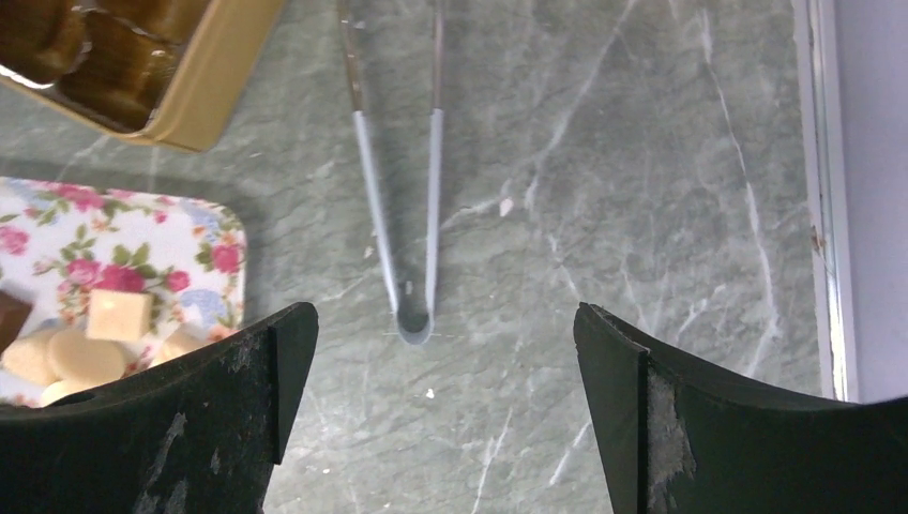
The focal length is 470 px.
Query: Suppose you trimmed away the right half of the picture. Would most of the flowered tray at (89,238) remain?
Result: Yes
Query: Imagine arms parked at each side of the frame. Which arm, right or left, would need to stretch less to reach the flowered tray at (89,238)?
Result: Left
